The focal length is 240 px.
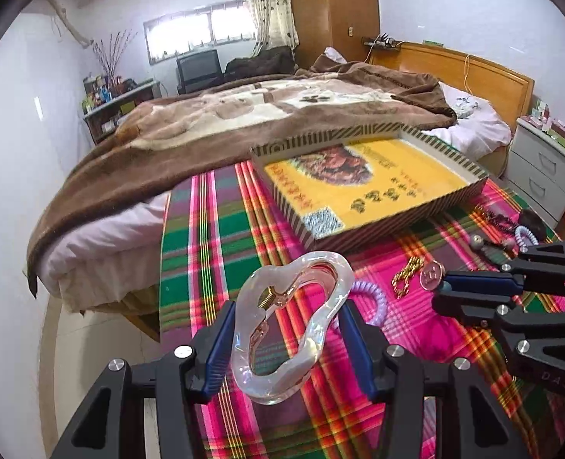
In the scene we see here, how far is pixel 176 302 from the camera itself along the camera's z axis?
208 millimetres

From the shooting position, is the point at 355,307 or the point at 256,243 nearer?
the point at 355,307

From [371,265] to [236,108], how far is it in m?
0.824

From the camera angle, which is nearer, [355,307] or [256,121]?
[355,307]

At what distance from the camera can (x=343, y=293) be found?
116mm

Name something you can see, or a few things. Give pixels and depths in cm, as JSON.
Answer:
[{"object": "brown blanket", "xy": [215, 128], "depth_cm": 68.6}, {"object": "pink round charm", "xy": [432, 273], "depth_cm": 13.1}]

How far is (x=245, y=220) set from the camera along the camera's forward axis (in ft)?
0.940

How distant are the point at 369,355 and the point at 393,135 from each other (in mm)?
484

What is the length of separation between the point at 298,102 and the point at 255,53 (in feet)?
5.766

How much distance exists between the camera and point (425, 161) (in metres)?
0.361

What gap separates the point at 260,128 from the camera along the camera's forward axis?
0.651 metres

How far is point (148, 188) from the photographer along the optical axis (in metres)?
0.415

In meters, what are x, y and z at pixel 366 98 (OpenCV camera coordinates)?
(0.383, -0.623, 0.944)

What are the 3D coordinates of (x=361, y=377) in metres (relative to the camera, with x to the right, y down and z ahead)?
(0.029, 0.055, 0.072)

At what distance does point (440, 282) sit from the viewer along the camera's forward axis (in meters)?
0.125

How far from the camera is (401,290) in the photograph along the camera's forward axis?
0.633 feet

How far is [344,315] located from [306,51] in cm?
259.5

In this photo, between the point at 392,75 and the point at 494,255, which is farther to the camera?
the point at 392,75
